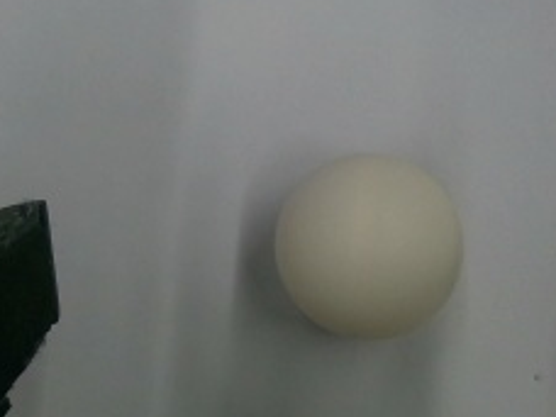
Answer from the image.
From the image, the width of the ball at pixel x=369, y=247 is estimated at 39 millimeters.
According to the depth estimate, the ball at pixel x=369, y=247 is 102 millimeters from the camera.
